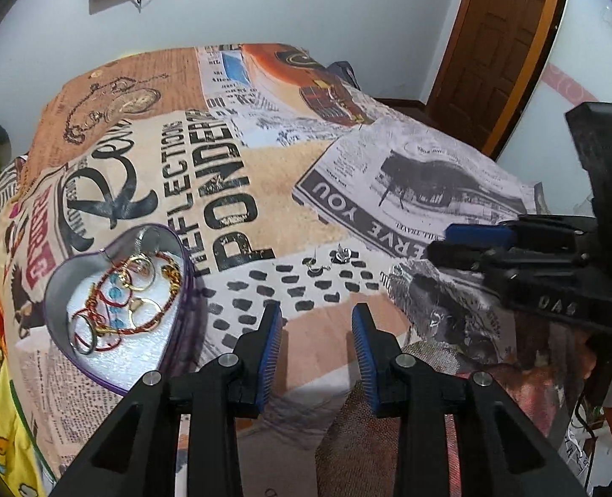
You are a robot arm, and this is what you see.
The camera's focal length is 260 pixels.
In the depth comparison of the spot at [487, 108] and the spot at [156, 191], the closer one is the spot at [156, 191].
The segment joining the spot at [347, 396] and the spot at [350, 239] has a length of 5 inches.
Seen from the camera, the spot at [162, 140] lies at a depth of 8 inches.
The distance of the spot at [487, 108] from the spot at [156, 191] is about 78 inches.
